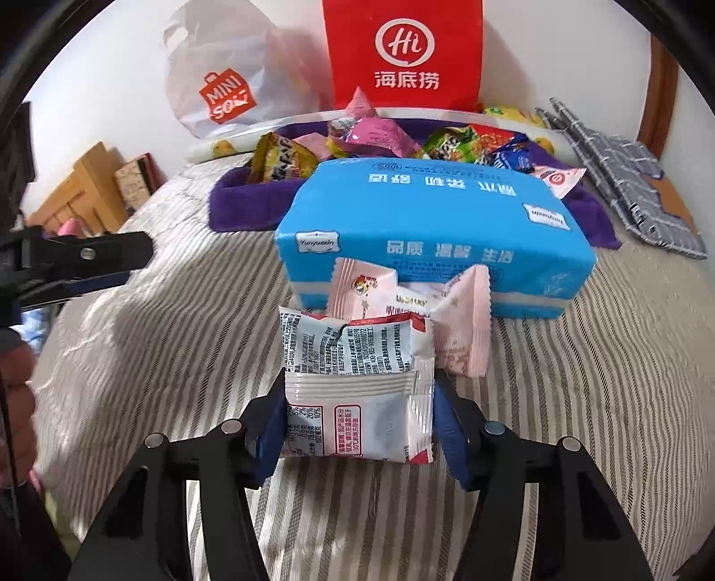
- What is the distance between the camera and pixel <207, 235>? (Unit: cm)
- 22 centimeters.
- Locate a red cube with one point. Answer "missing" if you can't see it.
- missing
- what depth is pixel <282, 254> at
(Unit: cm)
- 12 centimeters.
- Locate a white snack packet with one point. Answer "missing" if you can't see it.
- <358, 389>
